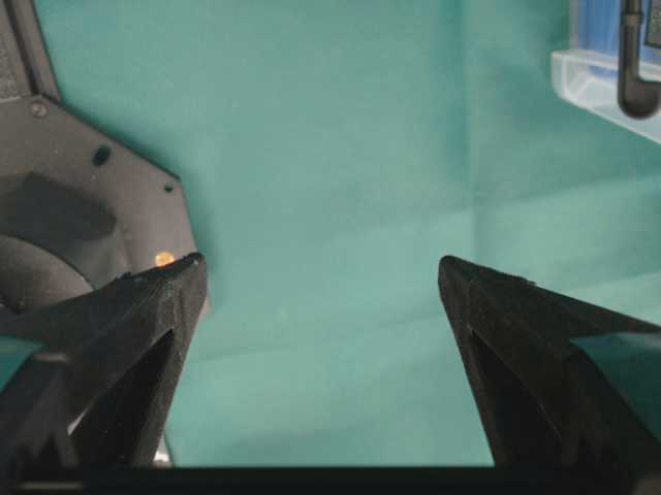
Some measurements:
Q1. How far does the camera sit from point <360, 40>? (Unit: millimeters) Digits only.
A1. 383

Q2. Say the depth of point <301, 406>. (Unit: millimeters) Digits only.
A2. 481

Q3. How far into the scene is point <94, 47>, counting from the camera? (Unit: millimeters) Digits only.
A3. 359

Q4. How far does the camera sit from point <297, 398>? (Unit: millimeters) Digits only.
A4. 478

